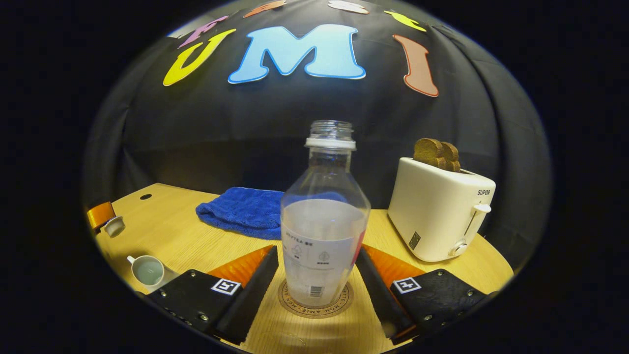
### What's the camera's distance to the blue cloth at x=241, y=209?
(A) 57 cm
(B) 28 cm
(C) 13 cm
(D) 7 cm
(B)

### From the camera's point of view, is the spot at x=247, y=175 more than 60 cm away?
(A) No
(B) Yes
(A)

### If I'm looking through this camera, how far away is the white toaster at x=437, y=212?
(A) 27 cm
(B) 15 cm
(B)

